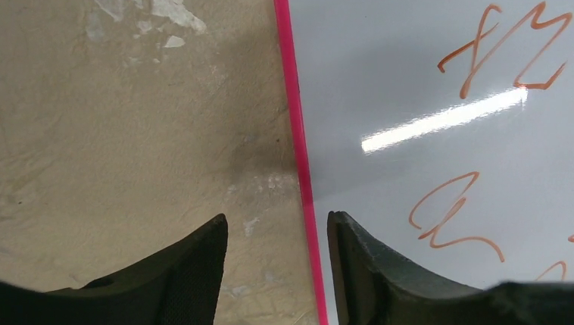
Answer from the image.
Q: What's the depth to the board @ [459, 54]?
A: Around 13.5 centimeters
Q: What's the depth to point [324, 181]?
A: Around 16.3 centimeters
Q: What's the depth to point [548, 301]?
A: Around 3.2 centimeters
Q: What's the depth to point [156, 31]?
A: Around 13.6 centimeters
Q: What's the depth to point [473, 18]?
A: Around 12.9 centimeters
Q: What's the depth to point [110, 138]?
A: Around 15.7 centimeters
